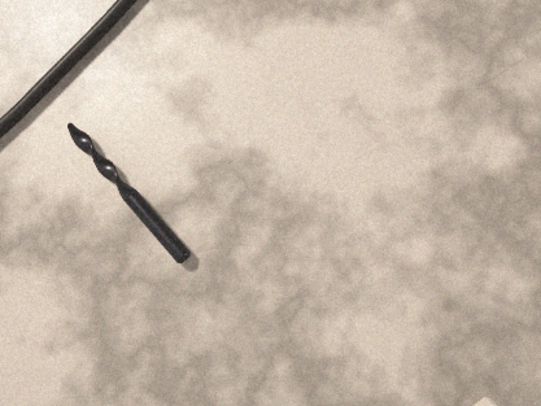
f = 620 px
Checking: how far is pixel (175,153) from my camera right now?
(A) 2 in (B) 3 in (C) 9 in (D) 5 in
Answer:
(C)
So how far away from us is pixel (245,274) in this picture?
(A) 4 in (B) 9 in
Answer:
(B)
So how far away from us is pixel (396,331) in this picture?
(A) 5 in (B) 8 in
Answer:
(B)
From where this photo was taken, how far away is pixel (419,344)?
(A) 8 in (B) 4 in
Answer:
(A)
